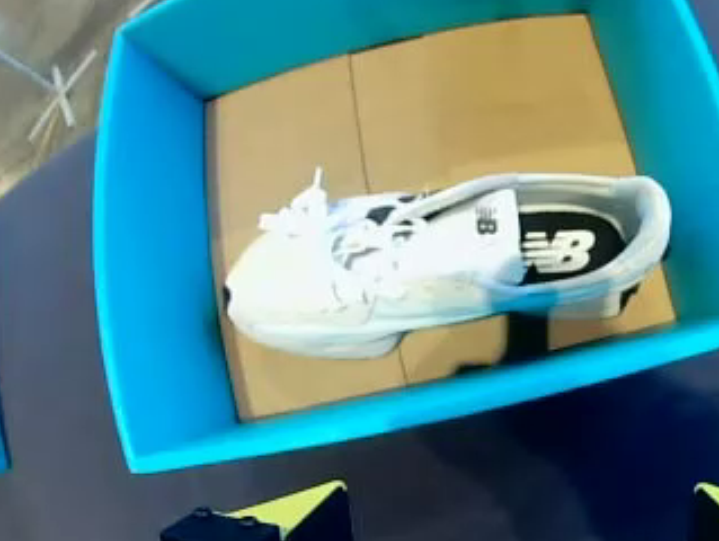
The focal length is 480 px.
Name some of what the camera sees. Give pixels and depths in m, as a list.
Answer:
- white sneaker (427, 264): 0.248 m

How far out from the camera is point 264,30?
34.1cm

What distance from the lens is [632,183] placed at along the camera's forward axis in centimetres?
21.8

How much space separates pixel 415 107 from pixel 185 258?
0.705 ft

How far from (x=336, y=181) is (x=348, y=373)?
0.148 meters

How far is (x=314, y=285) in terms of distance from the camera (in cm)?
28.3

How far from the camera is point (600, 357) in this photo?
0.200 m

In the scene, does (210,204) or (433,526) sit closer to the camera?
(433,526)

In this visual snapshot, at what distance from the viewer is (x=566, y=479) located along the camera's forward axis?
11.97 inches

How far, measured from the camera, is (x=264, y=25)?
33.6 cm

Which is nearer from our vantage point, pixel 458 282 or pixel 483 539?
pixel 458 282

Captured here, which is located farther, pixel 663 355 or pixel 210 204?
pixel 210 204

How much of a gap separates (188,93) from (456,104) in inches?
9.46

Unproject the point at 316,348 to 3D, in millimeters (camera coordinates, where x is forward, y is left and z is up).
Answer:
(313, 29, -50)

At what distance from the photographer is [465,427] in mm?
329

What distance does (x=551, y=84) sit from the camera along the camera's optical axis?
346 millimetres

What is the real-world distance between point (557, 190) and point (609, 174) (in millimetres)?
101

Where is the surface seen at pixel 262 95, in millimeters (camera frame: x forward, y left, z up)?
(405, 96, 154)
